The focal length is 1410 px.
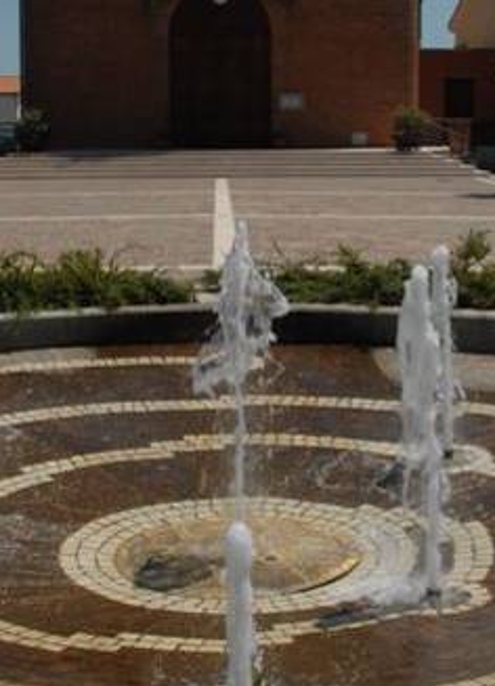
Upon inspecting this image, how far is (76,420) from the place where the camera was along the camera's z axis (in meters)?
10.9

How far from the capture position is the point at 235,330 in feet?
33.1

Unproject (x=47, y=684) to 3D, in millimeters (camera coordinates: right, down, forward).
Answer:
(-869, 1482, 6156)

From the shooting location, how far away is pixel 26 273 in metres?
14.5

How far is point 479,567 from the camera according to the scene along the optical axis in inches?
307

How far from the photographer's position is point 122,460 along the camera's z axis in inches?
386

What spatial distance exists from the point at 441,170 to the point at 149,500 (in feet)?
112

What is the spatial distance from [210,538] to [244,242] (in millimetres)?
2712

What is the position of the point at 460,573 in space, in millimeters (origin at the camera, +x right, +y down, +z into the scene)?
(1152, 1248, 7698)

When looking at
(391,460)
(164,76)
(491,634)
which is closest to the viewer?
(491,634)

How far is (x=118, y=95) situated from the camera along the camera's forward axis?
49.0 m

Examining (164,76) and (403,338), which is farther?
(164,76)

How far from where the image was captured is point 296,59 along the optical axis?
49.1m

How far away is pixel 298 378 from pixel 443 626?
5.81 m

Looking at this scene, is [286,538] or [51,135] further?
[51,135]

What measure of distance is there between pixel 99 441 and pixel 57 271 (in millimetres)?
4751

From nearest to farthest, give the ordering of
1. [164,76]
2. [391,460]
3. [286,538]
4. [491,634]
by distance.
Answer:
1. [491,634]
2. [286,538]
3. [391,460]
4. [164,76]

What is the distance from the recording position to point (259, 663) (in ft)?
20.8

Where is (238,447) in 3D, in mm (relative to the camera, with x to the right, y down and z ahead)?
(-58, 640, 8642)

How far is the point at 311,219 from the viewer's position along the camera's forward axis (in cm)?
2708

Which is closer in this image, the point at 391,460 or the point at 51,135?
the point at 391,460

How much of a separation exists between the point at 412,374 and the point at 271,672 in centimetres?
254

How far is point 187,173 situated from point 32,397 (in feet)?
97.3
